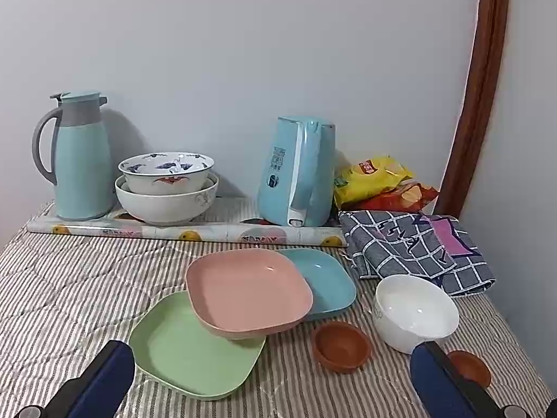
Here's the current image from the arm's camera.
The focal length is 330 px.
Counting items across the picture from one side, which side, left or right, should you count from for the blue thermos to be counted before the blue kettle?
left
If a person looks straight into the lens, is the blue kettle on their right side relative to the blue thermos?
no
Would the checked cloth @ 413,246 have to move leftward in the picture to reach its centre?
yes
